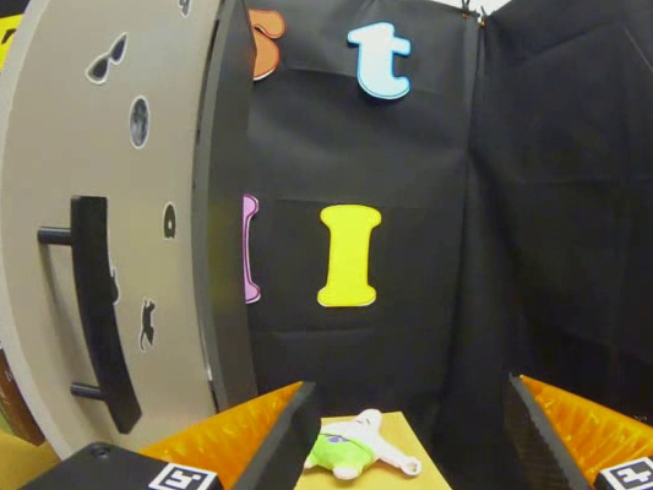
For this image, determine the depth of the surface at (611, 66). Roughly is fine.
55 cm
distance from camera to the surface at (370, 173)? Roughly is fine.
110 cm
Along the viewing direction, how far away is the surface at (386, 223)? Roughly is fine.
113 cm
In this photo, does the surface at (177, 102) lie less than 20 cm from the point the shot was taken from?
no
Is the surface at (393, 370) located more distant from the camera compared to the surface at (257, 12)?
yes
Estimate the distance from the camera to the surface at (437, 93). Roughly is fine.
110 cm
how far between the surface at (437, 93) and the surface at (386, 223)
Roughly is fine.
49 cm
